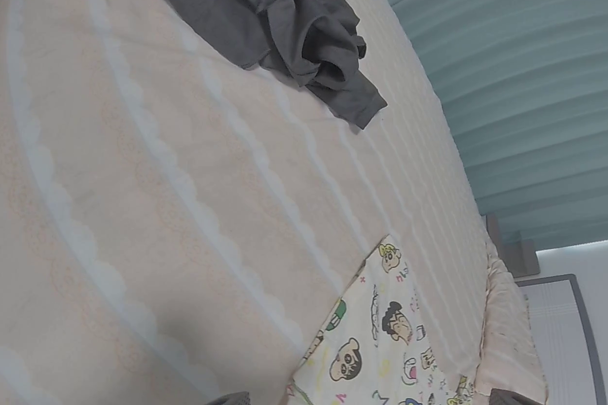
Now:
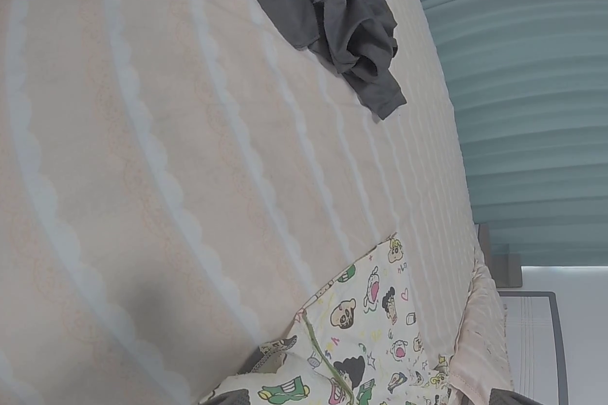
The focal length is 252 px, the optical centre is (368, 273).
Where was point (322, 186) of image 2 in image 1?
[298, 224]
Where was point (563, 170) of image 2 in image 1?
[563, 146]
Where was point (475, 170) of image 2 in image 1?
[474, 161]
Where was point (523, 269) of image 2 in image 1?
[538, 254]
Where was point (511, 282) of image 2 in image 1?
[528, 270]
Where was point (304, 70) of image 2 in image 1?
[257, 91]
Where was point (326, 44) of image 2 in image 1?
[279, 57]
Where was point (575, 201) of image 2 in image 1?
[581, 175]
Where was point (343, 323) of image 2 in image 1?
[346, 373]
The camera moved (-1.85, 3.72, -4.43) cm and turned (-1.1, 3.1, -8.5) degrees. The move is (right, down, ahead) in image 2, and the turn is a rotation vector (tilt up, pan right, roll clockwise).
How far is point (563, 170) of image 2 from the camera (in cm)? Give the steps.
In image 1: (563, 146)
Lens distortion: too large to triangulate
Depth by eye: about 118.2 cm
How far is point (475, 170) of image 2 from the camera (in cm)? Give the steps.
In image 1: (474, 161)
Lens distortion: too large to triangulate
Depth by eye: about 143.2 cm
